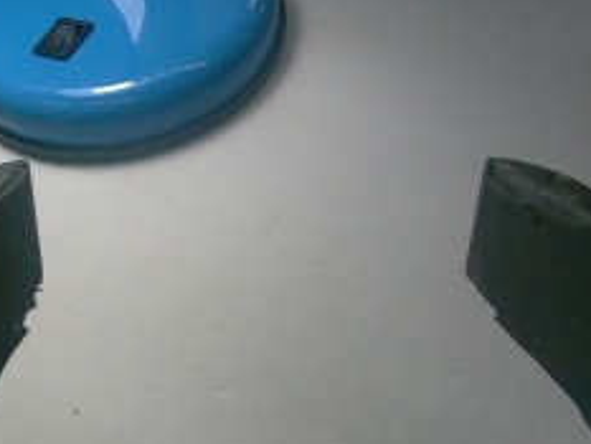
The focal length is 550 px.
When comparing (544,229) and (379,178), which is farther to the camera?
(379,178)

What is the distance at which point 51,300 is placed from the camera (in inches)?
6.56

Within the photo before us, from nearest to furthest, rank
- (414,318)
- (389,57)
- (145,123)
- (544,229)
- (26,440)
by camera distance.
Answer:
1. (544,229)
2. (26,440)
3. (414,318)
4. (145,123)
5. (389,57)

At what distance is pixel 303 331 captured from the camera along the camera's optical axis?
165mm

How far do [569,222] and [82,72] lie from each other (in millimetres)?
164

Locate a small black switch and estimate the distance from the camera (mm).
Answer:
(64,36), 193 mm

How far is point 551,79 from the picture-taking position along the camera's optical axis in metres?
0.22

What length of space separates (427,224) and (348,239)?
2.6 cm

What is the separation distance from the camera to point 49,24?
0.651 ft

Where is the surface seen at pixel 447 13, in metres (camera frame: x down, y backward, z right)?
(-0.088, -0.240, 0.063)

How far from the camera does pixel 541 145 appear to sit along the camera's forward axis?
20.3 centimetres

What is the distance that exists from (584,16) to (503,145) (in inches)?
3.23

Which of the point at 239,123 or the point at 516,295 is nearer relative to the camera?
the point at 516,295

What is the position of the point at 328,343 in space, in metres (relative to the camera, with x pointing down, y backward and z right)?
(0.035, -0.163, 0.009)

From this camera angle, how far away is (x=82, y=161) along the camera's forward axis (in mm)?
196

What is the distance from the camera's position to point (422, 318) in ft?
0.55

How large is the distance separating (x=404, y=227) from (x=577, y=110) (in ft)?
0.27

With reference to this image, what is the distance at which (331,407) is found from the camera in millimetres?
154
